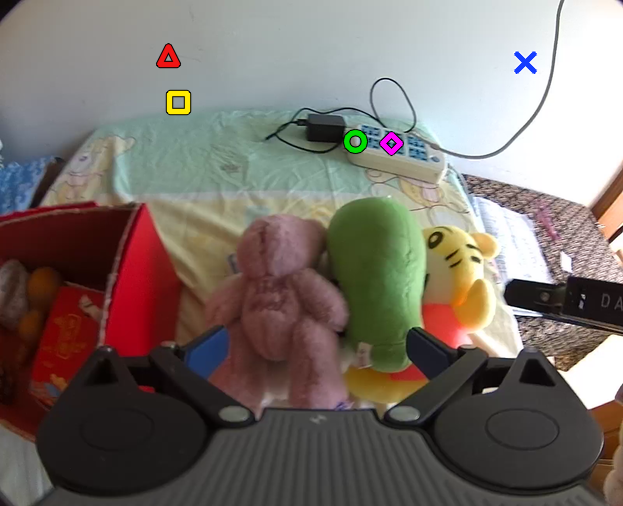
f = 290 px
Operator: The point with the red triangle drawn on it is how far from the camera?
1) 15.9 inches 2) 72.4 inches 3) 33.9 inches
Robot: 1)
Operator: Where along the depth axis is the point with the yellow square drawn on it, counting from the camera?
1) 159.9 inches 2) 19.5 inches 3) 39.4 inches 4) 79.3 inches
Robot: 2)
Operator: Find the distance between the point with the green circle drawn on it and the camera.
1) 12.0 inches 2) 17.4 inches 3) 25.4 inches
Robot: 2)
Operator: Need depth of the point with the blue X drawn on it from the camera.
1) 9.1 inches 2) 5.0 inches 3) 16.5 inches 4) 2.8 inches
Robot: 3)
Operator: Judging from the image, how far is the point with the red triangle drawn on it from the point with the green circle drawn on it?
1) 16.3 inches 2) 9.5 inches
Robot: 1)
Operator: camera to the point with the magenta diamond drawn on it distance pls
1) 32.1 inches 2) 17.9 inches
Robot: 2)
